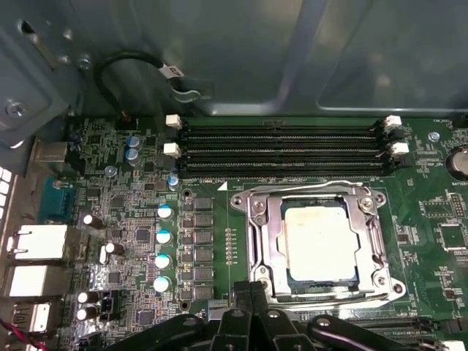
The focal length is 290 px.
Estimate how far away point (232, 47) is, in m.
0.153
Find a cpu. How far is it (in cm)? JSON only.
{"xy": [319, 243], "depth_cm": 17.1}
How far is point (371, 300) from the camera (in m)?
0.167
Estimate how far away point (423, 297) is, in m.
0.172
